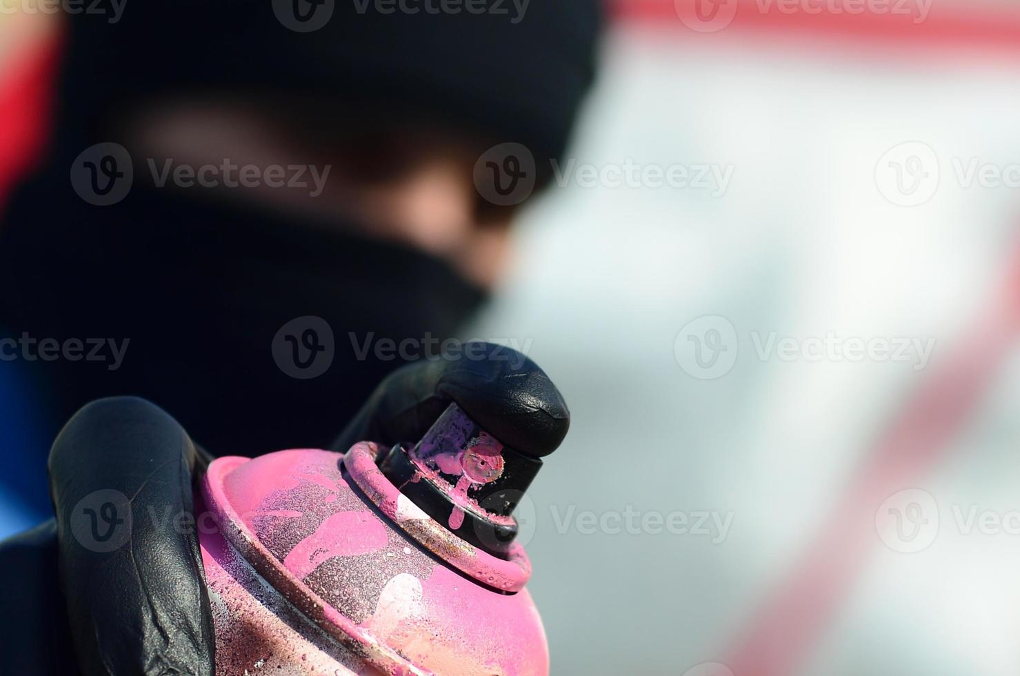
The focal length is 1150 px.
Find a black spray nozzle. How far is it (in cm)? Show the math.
Position in the image: (465, 479)
Endpoints: (398, 445), (516, 522)
Span in the image = √((516 − 398)² + (522 − 445)²) = 141 px
Real span ≈ 2.1 cm
Distance = focal length × real span / span in the image = 1150 × 2.1 / 141 = 17.1 cm
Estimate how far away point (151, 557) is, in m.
0.158
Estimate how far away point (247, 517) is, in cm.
16.6
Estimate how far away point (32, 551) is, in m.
0.169
